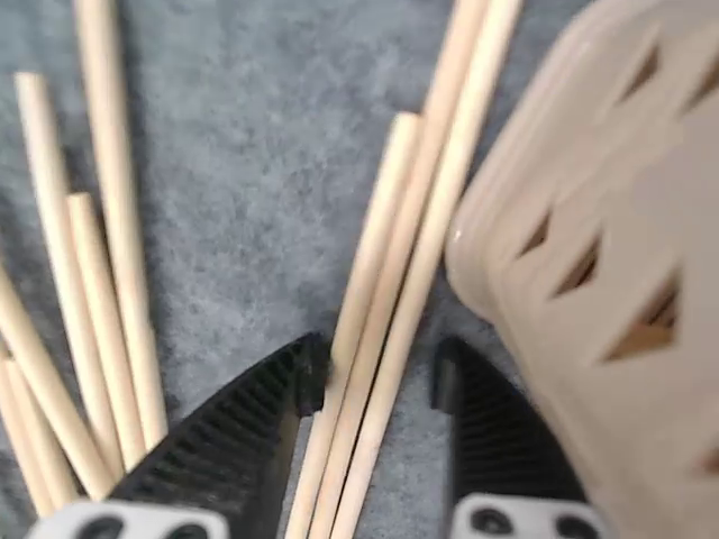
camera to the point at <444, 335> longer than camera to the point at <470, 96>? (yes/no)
Yes.
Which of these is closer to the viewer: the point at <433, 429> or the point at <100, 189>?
The point at <100, 189>.
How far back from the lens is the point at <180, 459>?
About 8.7 centimetres.
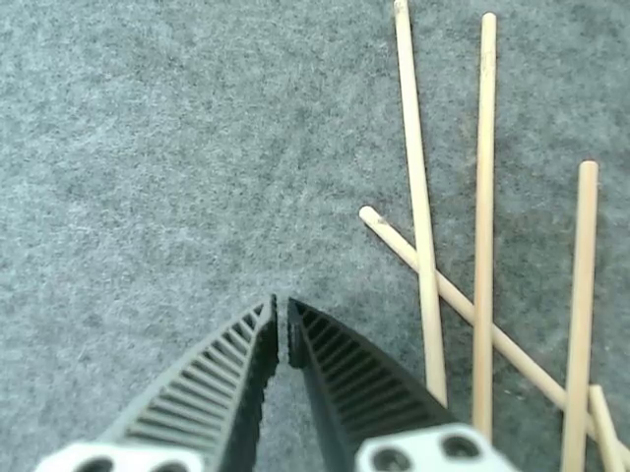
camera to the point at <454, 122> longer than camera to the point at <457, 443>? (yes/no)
Yes.
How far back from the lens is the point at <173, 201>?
About 15.7 centimetres.
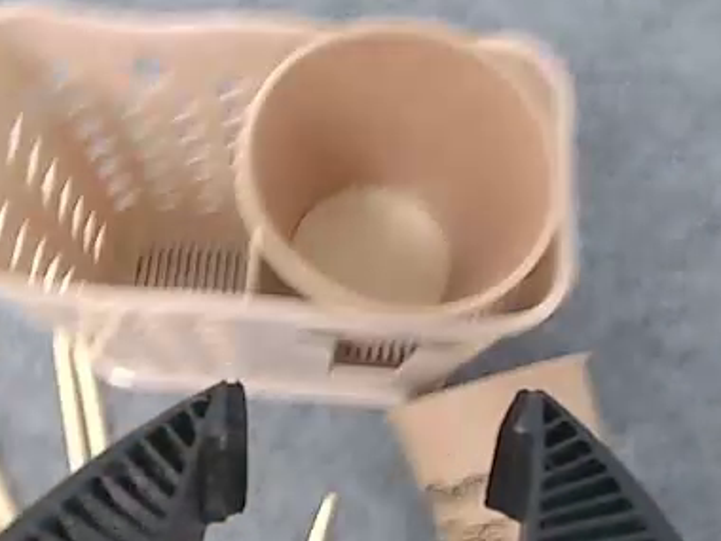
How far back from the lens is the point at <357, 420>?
About 34.1 centimetres.
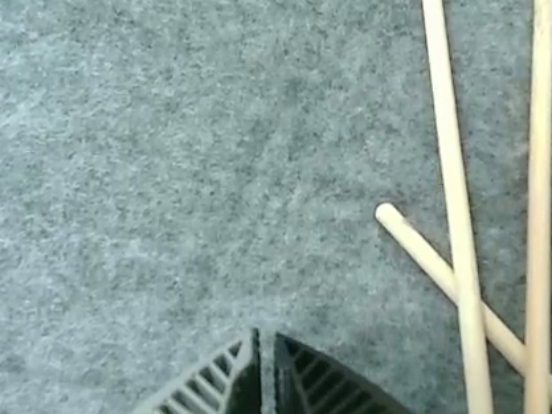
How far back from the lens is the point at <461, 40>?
About 17.2 centimetres.
